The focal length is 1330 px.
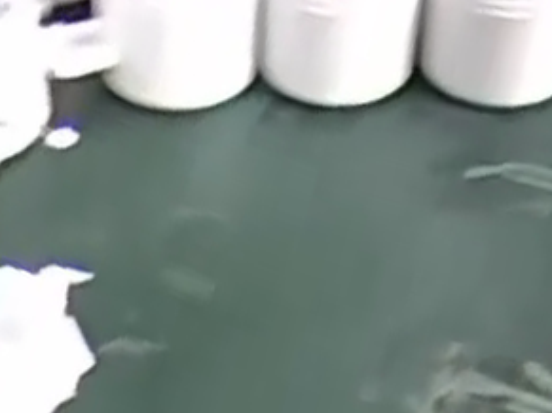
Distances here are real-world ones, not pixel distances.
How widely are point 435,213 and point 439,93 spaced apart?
0.05m

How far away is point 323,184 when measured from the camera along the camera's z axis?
473mm

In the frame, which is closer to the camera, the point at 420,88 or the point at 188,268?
the point at 188,268

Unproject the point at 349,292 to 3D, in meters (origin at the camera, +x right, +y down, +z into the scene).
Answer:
(0.024, 0.028, 0.427)

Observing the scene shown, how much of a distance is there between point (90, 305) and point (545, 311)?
6.46 inches

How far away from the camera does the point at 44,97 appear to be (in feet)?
1.51

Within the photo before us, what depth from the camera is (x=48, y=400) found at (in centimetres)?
37.1

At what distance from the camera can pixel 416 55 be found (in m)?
0.49

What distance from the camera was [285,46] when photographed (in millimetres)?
486

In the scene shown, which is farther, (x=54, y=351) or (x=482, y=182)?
(x=482, y=182)

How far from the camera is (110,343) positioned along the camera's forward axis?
1.288 ft

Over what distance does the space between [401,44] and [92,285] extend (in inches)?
6.27

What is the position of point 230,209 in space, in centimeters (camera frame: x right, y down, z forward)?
(-1.5, 0.1, 45.5)

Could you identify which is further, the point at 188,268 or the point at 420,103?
the point at 420,103

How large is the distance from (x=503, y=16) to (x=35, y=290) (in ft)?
0.64

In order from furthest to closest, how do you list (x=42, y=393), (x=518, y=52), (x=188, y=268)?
1. (x=518, y=52)
2. (x=188, y=268)
3. (x=42, y=393)

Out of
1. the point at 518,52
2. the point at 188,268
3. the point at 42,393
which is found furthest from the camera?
the point at 518,52

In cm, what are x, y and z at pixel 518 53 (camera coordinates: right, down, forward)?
(8.8, -5.6, 48.4)

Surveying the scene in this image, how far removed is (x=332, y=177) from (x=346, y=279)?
5.5cm

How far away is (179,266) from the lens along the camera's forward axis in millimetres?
429

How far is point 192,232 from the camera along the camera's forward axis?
1.465 ft

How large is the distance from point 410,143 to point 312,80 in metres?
0.04

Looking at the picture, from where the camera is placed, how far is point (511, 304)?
46.6 cm
